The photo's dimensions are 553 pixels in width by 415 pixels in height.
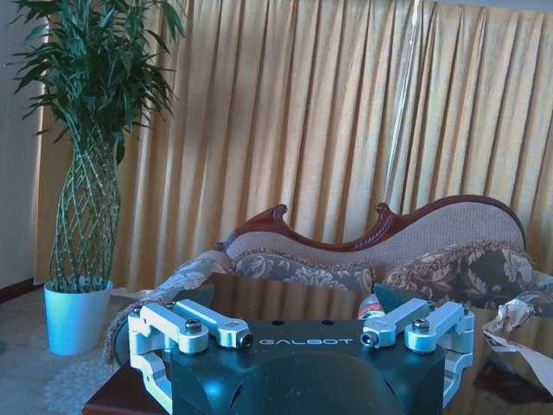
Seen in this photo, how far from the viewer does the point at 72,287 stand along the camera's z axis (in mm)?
1821

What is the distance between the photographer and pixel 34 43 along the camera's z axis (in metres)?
2.12

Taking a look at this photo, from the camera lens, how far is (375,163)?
2.38m

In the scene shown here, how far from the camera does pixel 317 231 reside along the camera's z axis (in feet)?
8.05

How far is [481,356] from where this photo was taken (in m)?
0.49

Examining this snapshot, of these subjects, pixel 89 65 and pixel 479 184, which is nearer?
pixel 89 65

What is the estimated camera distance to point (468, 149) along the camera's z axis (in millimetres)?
2400

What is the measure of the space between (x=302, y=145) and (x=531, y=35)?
173.2cm

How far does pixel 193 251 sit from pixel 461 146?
6.764ft

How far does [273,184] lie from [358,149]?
64.6cm

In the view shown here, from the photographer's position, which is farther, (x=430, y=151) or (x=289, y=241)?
(x=430, y=151)

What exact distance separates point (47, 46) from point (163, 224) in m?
1.27

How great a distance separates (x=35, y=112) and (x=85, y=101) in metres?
0.89

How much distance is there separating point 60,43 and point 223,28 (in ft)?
3.61

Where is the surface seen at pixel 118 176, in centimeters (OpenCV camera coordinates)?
(-114.6, -25.3, 244.8)

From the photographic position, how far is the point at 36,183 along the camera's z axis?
2.46 metres

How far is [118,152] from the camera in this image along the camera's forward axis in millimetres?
1979

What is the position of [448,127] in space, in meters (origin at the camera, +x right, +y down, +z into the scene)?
(1.204, -0.596, 2.391)

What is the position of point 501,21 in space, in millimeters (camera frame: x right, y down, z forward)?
(1538, -1310, 2320)

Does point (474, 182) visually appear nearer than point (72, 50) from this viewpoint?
No

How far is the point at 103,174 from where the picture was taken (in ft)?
5.90
